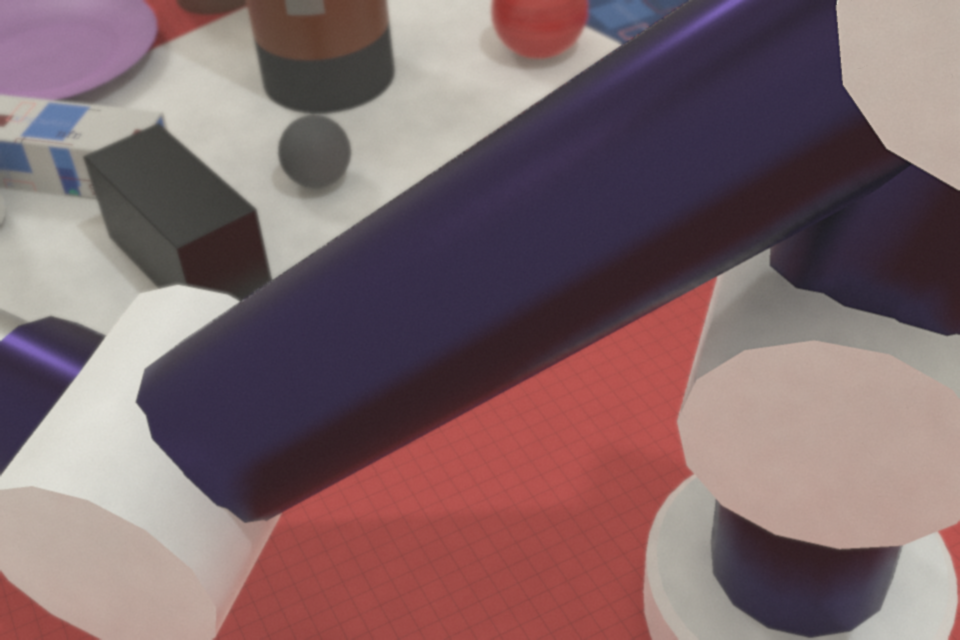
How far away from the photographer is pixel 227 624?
0.535m

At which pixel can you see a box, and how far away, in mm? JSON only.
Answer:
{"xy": [177, 215], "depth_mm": 643}

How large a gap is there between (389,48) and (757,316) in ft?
1.616

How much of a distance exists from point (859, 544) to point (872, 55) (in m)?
0.180

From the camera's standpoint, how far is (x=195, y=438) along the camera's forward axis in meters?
0.414

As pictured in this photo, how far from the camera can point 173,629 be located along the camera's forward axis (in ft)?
1.457

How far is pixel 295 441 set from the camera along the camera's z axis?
0.402 meters

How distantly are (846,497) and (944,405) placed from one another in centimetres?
5.2

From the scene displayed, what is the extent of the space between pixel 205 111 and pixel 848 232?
1.812 ft

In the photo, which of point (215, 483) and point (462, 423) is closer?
point (215, 483)

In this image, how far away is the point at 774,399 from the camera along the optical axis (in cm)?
37.6

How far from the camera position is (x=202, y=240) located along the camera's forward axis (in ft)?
2.076

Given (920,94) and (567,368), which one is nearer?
(920,94)

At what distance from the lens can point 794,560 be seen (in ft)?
1.469

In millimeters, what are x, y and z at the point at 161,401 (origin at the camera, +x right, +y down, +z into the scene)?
(-107, 27, 422)

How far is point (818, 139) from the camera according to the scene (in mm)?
313

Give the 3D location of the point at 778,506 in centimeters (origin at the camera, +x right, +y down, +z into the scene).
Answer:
(9.6, 6.0, 40.8)
